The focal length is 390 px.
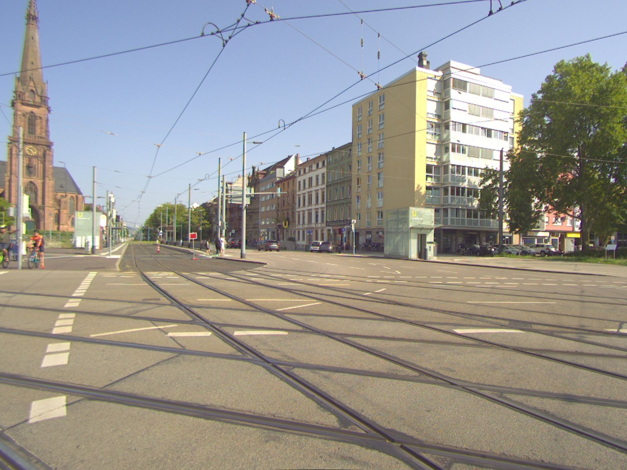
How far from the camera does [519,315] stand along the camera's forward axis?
757 cm

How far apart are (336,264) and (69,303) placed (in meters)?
14.0

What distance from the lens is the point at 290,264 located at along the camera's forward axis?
69.6ft

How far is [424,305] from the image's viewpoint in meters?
8.58

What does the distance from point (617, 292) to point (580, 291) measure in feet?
3.31

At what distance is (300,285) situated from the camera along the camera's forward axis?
11906mm

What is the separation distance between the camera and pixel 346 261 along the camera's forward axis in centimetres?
2301

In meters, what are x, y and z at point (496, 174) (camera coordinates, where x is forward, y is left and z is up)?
(43.38, -20.77, 6.60)

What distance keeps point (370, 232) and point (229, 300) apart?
49.6 metres

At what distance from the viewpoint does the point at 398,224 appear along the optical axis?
1315 inches

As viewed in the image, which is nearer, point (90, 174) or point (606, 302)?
point (606, 302)

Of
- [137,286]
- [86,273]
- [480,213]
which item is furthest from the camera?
[480,213]

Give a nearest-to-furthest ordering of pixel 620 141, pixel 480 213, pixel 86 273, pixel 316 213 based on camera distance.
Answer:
pixel 86 273 < pixel 620 141 < pixel 480 213 < pixel 316 213

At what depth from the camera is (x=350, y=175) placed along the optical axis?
205 feet

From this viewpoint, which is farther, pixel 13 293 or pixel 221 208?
pixel 221 208

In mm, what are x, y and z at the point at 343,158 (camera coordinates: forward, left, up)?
(64846, -5143, 12439)

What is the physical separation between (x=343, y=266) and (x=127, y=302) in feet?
41.9

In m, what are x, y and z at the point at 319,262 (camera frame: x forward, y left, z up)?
(22.80, -0.39, -1.54)

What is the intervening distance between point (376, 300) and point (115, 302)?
5.90 meters

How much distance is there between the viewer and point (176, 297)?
9497mm

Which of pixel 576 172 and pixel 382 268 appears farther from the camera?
pixel 576 172

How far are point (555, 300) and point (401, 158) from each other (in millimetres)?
43258

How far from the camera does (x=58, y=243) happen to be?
52431 mm
